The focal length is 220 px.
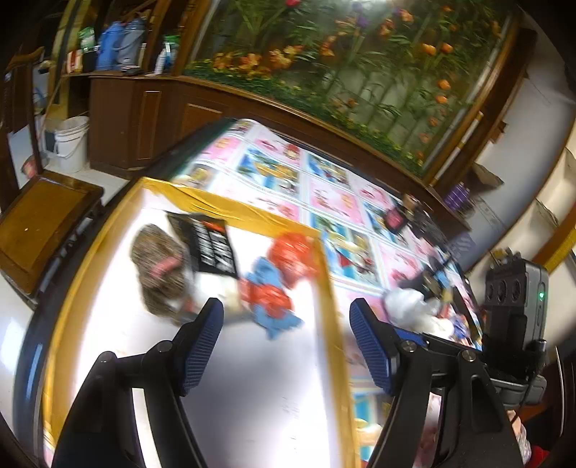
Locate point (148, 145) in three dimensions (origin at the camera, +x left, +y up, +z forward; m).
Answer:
(0.940, 0.654, 1.178)

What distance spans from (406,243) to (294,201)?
0.312 meters

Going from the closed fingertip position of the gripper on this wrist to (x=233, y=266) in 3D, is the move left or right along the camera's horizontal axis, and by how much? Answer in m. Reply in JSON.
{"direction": "left", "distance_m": 0.049}

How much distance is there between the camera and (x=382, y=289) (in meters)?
0.335

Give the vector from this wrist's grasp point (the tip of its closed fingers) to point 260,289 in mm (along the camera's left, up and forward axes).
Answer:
(26, -11, 77)

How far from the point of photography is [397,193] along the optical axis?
2.470 ft

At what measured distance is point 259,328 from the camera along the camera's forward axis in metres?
0.207

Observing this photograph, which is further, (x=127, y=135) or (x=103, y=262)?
(x=127, y=135)

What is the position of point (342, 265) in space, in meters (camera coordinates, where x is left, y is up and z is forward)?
(-0.086, -0.036, 0.333)

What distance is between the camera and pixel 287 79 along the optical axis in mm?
1045

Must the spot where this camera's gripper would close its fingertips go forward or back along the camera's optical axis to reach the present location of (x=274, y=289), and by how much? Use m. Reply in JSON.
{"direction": "forward", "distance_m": 0.080}

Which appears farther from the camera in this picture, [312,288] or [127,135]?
[127,135]

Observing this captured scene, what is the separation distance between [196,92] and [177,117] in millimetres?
213

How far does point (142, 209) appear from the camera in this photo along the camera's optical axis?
225 mm

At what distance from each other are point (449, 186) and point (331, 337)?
69.88 inches

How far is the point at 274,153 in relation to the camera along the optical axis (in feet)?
1.660

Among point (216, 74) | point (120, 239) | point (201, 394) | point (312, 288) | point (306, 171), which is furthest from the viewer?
point (216, 74)

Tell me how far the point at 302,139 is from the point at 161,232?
4.019 ft

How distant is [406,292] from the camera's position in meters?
0.294

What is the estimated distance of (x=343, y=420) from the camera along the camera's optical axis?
0.145 metres

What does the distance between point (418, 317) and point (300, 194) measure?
0.303m

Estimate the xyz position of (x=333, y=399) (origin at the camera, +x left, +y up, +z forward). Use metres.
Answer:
(-0.044, -0.150, 0.170)

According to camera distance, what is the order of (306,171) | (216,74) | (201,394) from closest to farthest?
(201,394)
(306,171)
(216,74)

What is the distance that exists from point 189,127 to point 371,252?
1.323 m

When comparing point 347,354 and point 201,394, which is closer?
point 201,394

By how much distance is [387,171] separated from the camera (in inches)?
51.89

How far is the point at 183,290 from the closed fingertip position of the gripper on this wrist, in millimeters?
86
